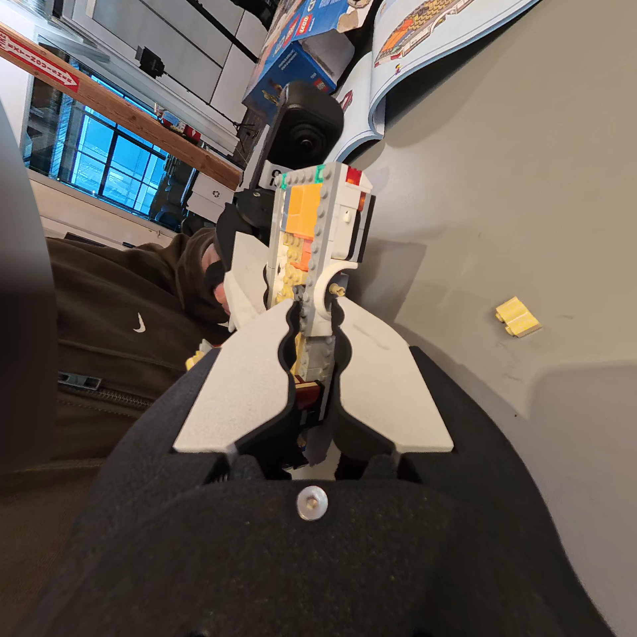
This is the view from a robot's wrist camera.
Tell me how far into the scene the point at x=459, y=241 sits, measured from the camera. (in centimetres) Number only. 16.2
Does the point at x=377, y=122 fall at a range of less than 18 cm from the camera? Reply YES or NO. NO
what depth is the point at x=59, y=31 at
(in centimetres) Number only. 310.2
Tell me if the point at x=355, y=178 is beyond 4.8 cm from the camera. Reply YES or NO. YES
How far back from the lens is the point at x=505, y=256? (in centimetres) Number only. 13.9
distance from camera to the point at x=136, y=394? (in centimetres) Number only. 23.1
